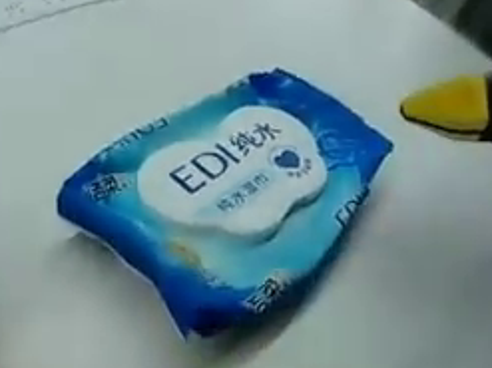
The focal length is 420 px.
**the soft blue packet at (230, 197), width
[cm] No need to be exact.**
12

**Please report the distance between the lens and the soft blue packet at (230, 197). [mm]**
203

